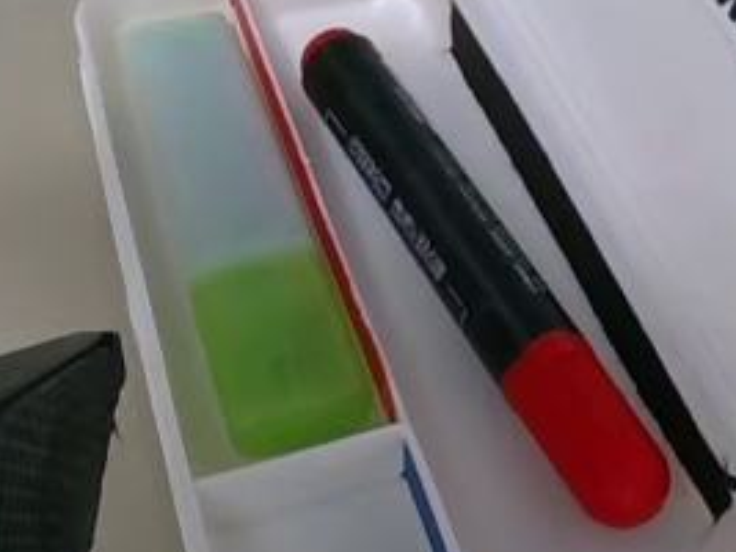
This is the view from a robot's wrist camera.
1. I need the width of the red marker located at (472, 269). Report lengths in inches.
0.7 inches
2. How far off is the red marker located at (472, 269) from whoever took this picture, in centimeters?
20.7 centimeters
